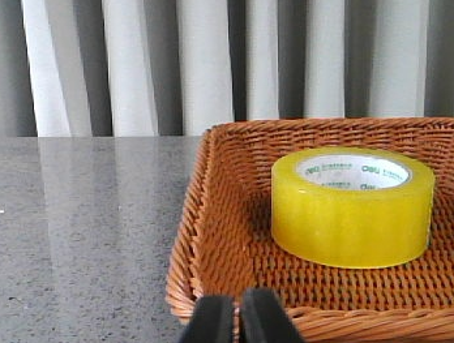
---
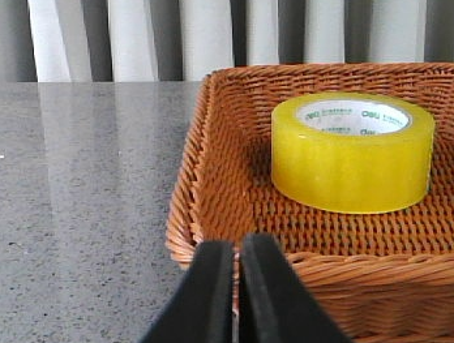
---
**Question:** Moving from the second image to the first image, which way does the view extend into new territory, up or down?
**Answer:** up

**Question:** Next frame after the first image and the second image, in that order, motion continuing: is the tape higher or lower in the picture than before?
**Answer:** higher

